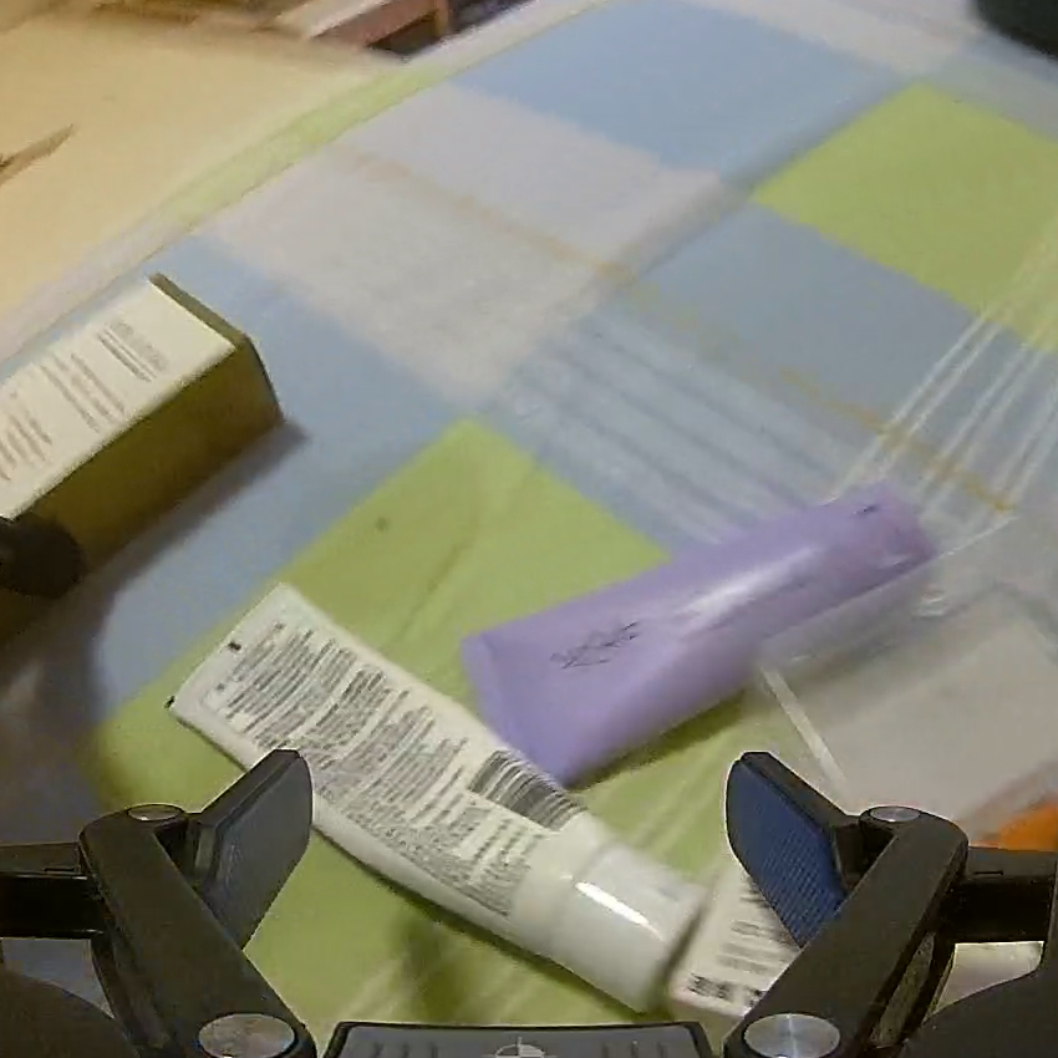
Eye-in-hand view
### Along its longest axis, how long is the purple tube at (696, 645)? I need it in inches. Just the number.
4.1

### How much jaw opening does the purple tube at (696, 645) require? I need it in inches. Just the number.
1.3

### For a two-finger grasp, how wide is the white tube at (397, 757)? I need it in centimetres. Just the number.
3.7

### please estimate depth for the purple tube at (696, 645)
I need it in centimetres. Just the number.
18.9

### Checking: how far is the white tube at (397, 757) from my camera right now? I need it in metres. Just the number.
0.188

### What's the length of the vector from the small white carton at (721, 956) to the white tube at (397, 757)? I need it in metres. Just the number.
0.078

